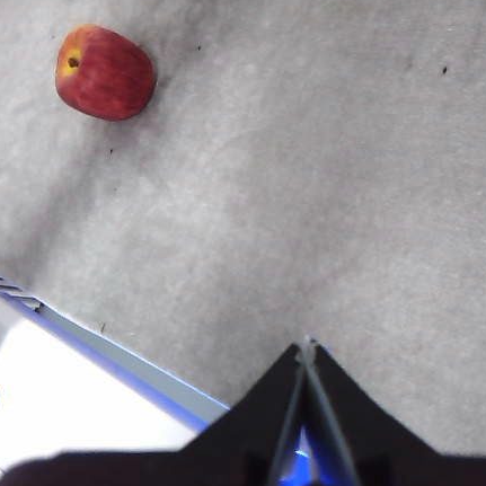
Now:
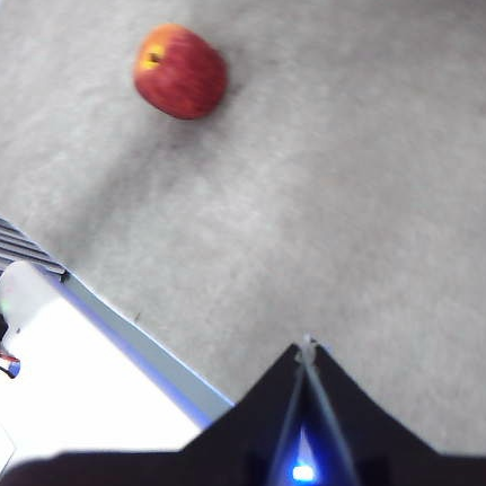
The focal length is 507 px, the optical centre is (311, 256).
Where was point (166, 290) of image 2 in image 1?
[127, 296]
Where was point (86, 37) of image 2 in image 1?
[9, 53]
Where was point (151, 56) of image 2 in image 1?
[70, 61]
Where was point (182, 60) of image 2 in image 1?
[101, 60]
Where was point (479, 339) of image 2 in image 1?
[435, 292]
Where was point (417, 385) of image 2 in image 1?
[383, 346]
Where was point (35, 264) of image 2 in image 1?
out of view
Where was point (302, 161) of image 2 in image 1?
[241, 144]
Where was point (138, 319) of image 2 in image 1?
[104, 330]
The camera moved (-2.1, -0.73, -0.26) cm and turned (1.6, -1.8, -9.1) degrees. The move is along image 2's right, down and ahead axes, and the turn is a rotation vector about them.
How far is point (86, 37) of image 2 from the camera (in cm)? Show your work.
Same point in image 1: (9, 53)
Lens distortion: small
Without the rotation = (9, 53) rotated by (-1.6, 1.8, 9.1) degrees = (67, 30)
Disparity in x = 67 − 86 = -19 px
Pixels from centre = 67 − 311 = -244 px
Depth = (focal length × move right − pixels from centre × move ahead) ÷ disparity = (507 × (-2.1) − (-244) × (-0.26)) ÷ (-19) = (-1064.7 − 63.44) ÷ (-19) = -1128.14 ÷ (-19) = 59.4 cm
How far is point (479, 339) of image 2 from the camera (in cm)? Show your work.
Same point in image 1: (435, 292)
Lens distortion: small
Without the rotation = (435, 292) rotated by (-1.6, 1.8, 9.1) degrees = (444, 327)
Disparity in x = 444 − 479 = -35 px
Pixels from centre = 444 − 311 = 133 px
Depth = (focal length × move right − pixels from centre × move ahead) ÷ disparity = (507 × (-2.1) − 133 × (-0.26)) ÷ (-35) = (-1064.7 − (-34.58)) ÷ (-35) = -1030.12 ÷ (-35) = 29.4 cm
